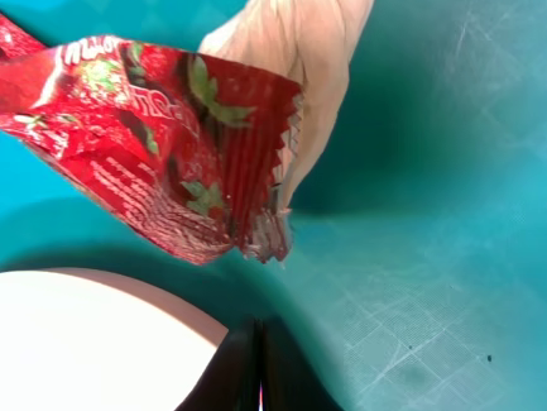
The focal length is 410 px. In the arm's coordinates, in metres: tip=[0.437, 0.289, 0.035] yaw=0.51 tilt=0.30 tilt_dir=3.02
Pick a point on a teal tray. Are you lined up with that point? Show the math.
Teal tray: at (466, 290)
Spot straight below the gripper: (289, 265)
Offset right in the picture: about 0.052 m
Offset up in the picture: about -0.002 m
Picture right, in the arm's axes = (cos(yaw), sin(yaw)) = (cos(0.51), sin(0.51)) = (0.873, 0.488)
Picture up, in the arm's axes = (-sin(yaw), cos(yaw)) = (-0.488, 0.873)
Move = offset right * picture right + offset up * picture up = 0.052 * (0.873, 0.488) + (-0.002) * (-0.488, 0.873) = (0.046, 0.024) m
Target = tip + move = (0.437, 0.289) + (0.046, 0.024) = (0.483, 0.313) m
Length of the move = sqrt(0.046^2 + 0.024^2) = 0.052 m
Lined up (within 0.02 m)? 0.052 >= 0.02, so no
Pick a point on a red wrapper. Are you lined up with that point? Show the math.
Red wrapper: at (159, 123)
Spot straight below the gripper: (289, 265)
Offset right in the picture: about -0.024 m
Offset up in the picture: about 0.048 m
Picture right, in the arm's axes = (cos(yaw), sin(yaw)) = (cos(0.51), sin(0.51)) = (0.873, 0.488)
Picture up, in the arm's axes = (-sin(yaw), cos(yaw)) = (-0.488, 0.873)
Move = offset right * picture right + offset up * picture up = -0.024 * (0.873, 0.488) + 0.048 * (-0.488, 0.873) = (-0.044, 0.030) m
Target = tip + move = (0.437, 0.289) + (-0.044, 0.030) = (0.393, 0.319) m
Length of the move = sqrt((-0.044)^2 + 0.030^2) = 0.053 m
Lined up (within 0.02 m)? 0.053 >= 0.02, so no
